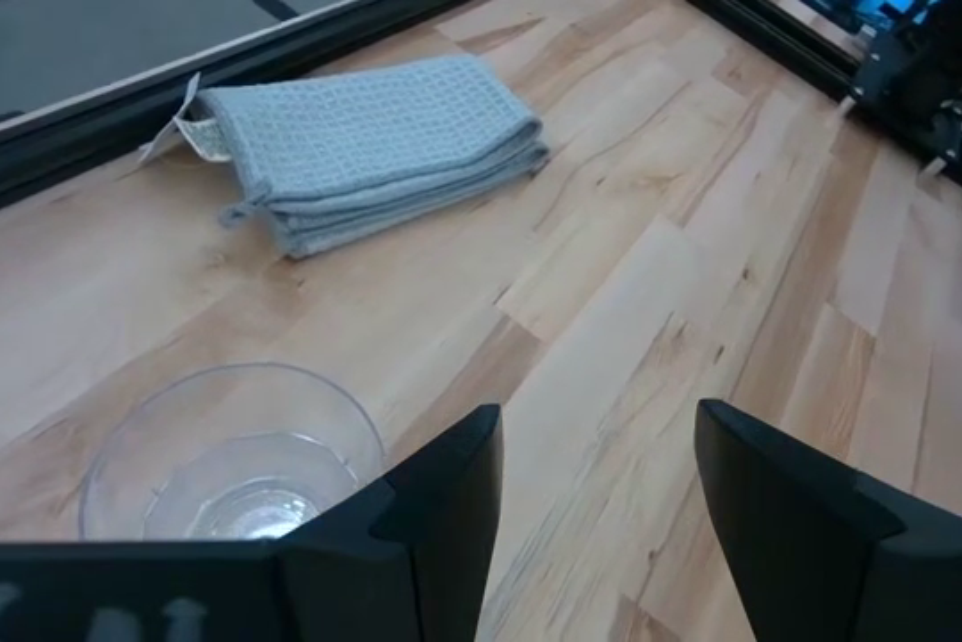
Question: How long is the grey-blue cloth?
a. 283 millimetres
b. 168 millimetres
c. 100 millimetres
d. 476 millimetres
Answer: b

